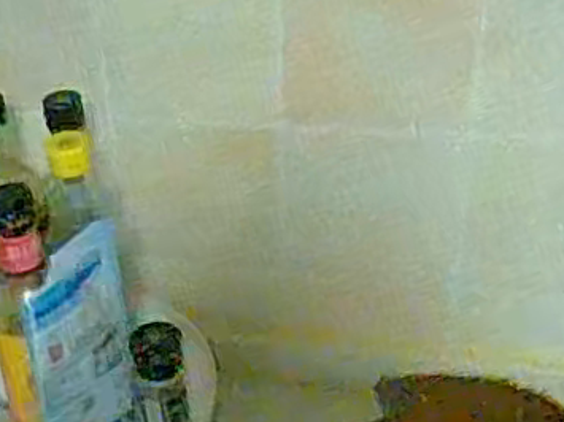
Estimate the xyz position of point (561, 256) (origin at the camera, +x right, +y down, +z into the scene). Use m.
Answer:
(0.234, 0.039, 0.864)

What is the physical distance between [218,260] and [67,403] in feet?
0.750

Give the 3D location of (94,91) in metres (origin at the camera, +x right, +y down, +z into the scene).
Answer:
(-0.161, -0.103, 0.824)

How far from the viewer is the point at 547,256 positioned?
86.6 centimetres

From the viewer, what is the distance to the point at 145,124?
83.6 cm

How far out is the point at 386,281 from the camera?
0.887 m

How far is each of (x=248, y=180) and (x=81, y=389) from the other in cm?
25.1

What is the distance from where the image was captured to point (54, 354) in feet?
2.168

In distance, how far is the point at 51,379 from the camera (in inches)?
26.02

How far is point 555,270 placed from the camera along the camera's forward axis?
2.856ft

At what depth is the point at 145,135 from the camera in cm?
83.9

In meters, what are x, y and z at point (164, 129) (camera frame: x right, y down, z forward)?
(-0.102, -0.070, 0.837)

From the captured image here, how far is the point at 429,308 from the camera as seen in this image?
89.3 centimetres

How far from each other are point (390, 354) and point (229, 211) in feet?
0.651

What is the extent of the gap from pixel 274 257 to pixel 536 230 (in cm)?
22.2

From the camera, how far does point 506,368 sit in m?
0.896

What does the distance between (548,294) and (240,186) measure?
11.09 inches
